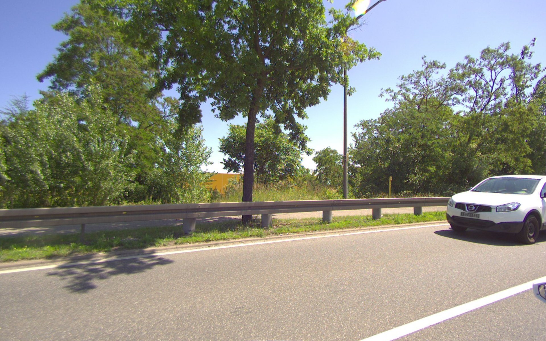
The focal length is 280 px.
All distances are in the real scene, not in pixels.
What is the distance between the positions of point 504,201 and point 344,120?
7.78 meters

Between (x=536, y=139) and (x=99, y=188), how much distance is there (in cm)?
2505

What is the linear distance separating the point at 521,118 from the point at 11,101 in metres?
28.2

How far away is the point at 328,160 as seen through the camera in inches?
1325

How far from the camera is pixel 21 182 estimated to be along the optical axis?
9891mm

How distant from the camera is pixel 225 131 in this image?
732 inches

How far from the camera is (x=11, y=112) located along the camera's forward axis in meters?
15.4

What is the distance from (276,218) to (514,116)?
15384 mm

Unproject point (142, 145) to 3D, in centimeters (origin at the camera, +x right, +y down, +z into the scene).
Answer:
(-739, -147, 1562)

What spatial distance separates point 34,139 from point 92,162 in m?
1.93

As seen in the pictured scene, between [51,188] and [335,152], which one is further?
[335,152]

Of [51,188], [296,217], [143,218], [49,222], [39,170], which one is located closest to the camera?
[49,222]

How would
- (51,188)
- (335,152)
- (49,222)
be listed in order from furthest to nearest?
(335,152)
(51,188)
(49,222)

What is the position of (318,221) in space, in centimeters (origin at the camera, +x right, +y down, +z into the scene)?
(121, 133, 790)

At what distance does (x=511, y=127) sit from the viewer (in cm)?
1489

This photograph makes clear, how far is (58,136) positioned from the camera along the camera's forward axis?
35.6ft

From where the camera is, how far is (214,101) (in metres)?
7.60

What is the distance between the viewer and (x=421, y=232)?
723 centimetres

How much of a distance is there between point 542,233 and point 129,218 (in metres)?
10.2

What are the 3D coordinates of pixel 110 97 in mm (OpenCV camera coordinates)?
(-9915, -4333, 16892)

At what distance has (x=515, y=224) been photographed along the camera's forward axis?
6591 millimetres

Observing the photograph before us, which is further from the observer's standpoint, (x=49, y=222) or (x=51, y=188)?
(x=51, y=188)

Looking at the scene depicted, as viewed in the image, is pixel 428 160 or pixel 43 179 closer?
pixel 43 179
